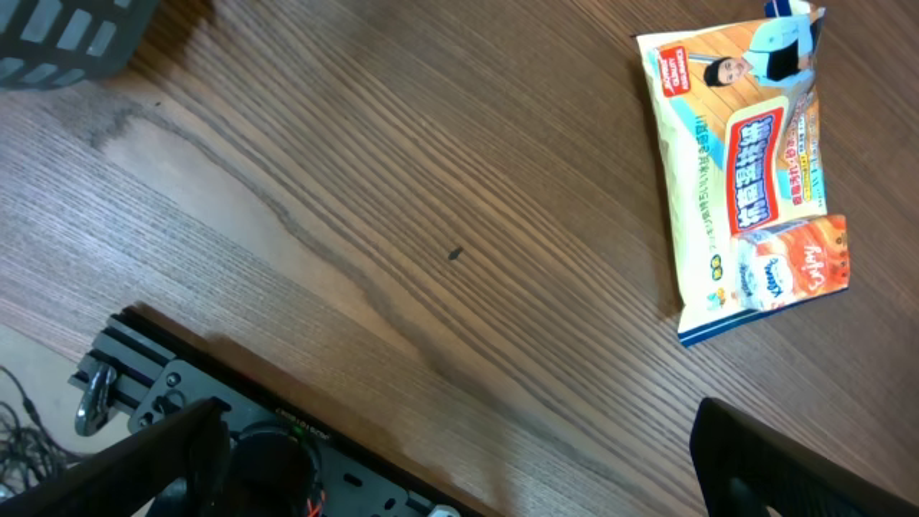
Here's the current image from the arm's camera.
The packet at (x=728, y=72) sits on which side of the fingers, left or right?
right
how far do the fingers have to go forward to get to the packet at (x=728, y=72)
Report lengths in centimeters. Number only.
23.9
